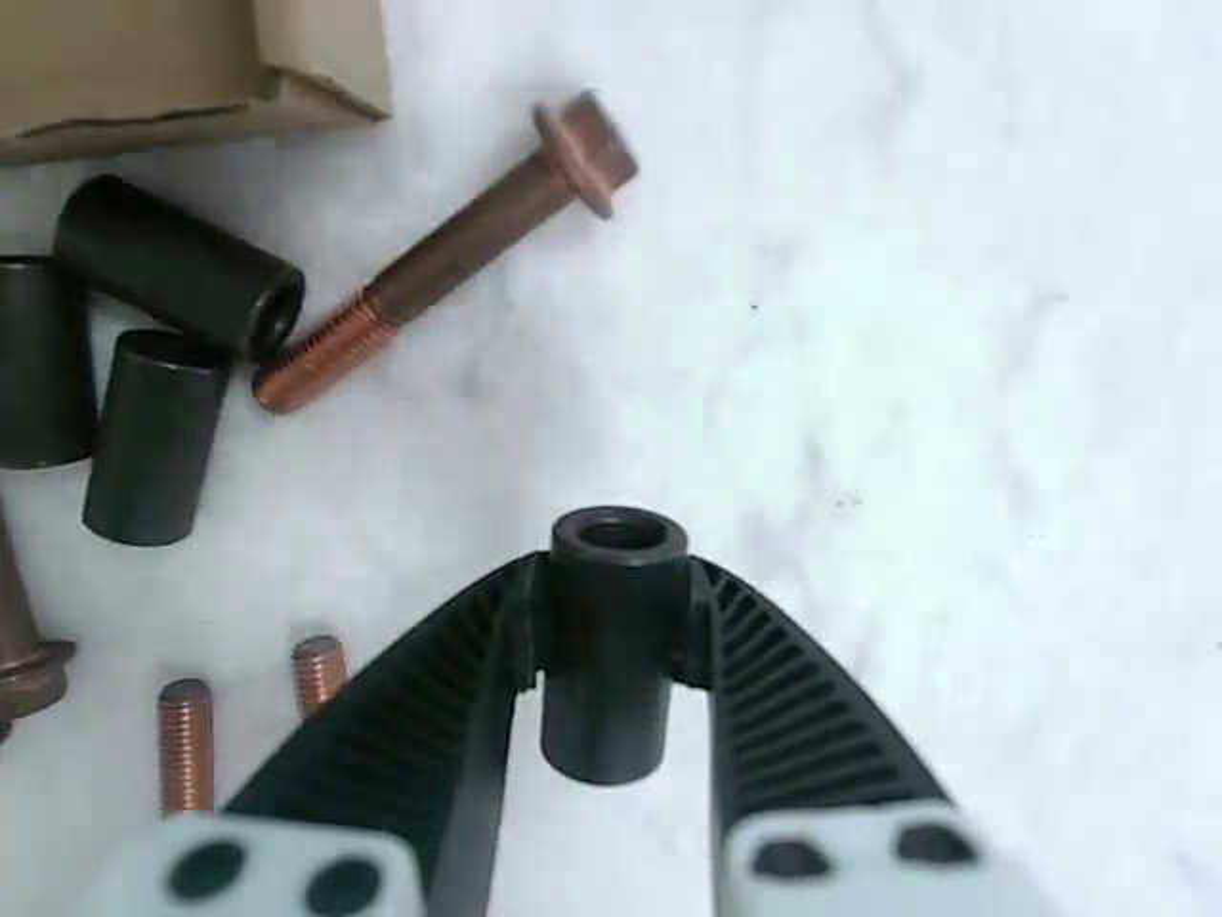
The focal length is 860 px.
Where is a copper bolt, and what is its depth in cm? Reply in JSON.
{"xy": [449, 255], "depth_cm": 13.6}
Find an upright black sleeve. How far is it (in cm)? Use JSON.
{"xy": [611, 640], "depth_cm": 11.9}
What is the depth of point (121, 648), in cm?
16.6
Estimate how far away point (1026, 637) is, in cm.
15.7
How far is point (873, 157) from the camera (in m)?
0.136
